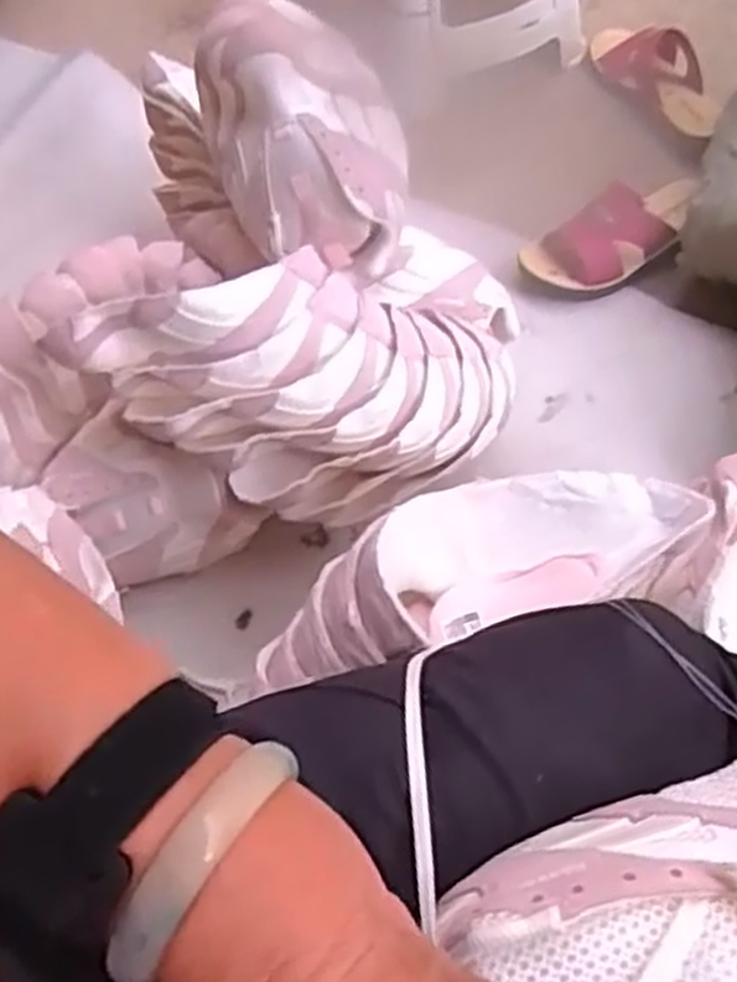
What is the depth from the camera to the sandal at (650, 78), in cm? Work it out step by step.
Edge pixels: (594, 36), (716, 124)
Physical span parallel to the image plane ≈ 17.6 cm
Apparent span = √((716 − 594)² + (124 − 36)²) = 150 px
Focal length ≈ 950 px
Depth = focal length × physical span / apparent span = 950 × 17.6 / 150 = 111.5 cm
